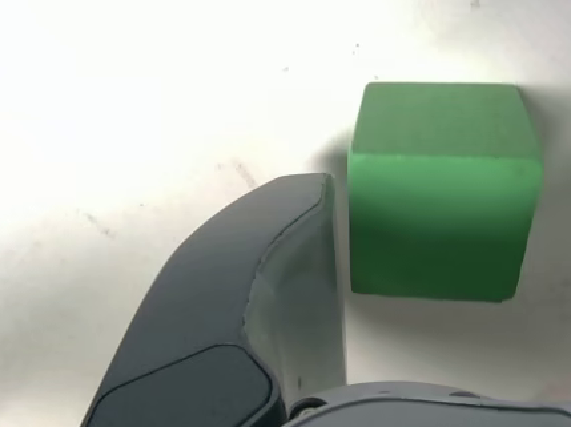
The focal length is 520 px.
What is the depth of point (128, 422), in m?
0.066
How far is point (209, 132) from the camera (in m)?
0.155
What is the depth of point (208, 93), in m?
0.147
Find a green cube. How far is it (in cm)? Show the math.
Pixel: (445, 158)
Opposite edges: (348, 191), (537, 193)
Size in the image = √((537 - 348)² + (193 - 191)²) = 189 px
Actual size ≈ 3.8 cm
Depth = focal length · actual size / size in the image = 520 · 3.8 / 189 = 10.5 cm
